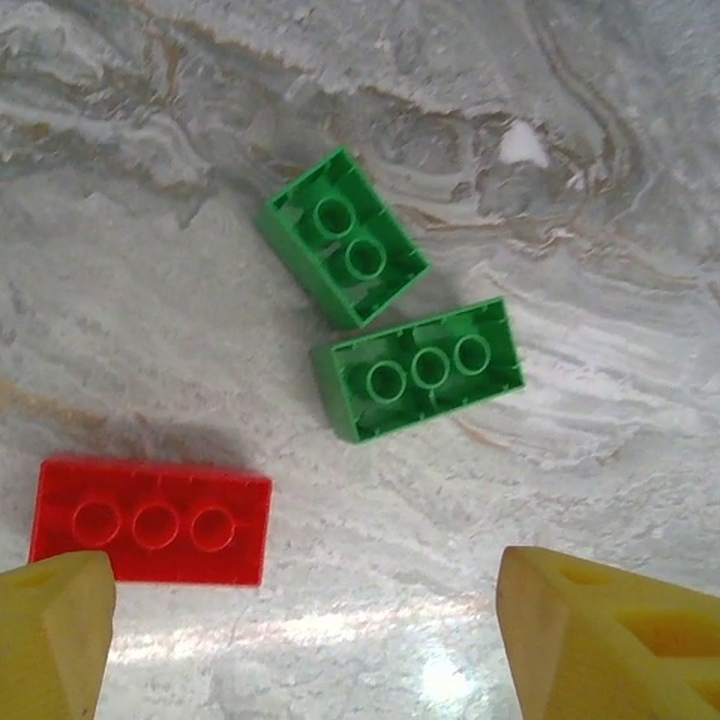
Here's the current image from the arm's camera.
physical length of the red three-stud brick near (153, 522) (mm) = 64
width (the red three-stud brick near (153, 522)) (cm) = 3
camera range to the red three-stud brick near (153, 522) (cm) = 17
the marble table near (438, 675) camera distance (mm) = 211
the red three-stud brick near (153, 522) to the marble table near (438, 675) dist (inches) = 5
